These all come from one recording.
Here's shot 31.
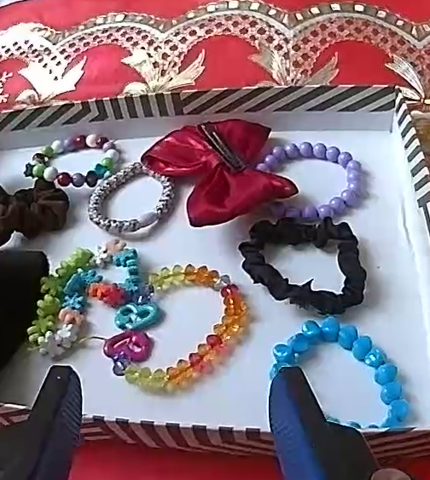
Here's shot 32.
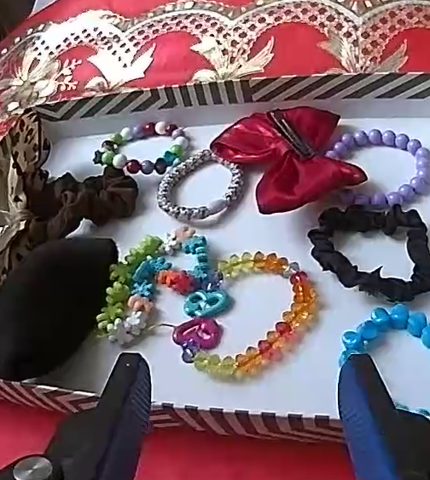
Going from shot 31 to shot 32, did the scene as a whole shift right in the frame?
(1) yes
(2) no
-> 1
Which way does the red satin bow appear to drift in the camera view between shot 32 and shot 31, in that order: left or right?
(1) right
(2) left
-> 2
